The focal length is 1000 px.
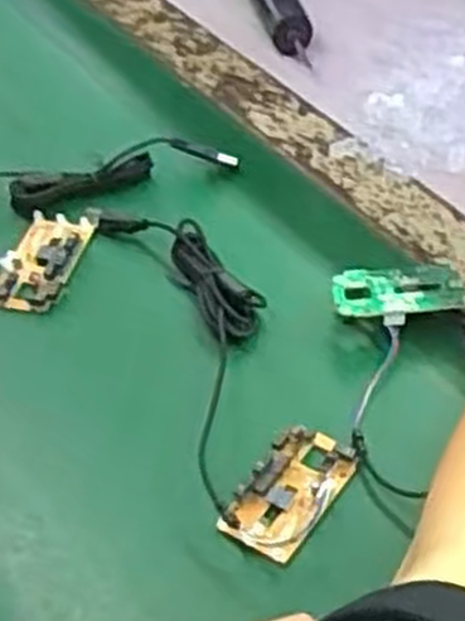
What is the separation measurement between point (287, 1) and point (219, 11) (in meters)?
0.08

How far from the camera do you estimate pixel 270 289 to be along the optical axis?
644 mm

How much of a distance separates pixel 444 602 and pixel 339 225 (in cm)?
40.6

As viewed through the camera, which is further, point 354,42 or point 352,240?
point 354,42

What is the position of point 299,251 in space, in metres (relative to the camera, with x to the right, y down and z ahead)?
(0.044, -0.038, 0.664)

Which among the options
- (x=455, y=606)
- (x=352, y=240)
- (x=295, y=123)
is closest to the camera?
(x=455, y=606)

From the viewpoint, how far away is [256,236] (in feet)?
2.23

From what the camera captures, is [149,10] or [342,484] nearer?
[342,484]

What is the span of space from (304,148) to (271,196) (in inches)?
2.10

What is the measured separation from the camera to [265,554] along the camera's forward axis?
0.50 meters

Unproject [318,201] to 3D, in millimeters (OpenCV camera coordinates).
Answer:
(60, -74, 701)

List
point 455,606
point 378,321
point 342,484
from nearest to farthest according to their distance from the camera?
1. point 455,606
2. point 342,484
3. point 378,321

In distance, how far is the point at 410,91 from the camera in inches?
29.57

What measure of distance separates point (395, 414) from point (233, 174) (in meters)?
0.24

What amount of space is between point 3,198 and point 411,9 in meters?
0.38

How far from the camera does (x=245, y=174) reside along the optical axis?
28.54 inches

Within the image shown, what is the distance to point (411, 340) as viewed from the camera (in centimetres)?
58.5

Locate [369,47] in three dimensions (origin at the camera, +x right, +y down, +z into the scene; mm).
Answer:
(112, -210, 828)

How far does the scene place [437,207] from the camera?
671 mm

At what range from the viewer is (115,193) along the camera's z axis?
0.72 m

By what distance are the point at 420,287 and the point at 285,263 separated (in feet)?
0.32

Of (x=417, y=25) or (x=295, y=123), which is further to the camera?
(x=417, y=25)

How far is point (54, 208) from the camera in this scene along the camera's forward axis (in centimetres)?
72.0
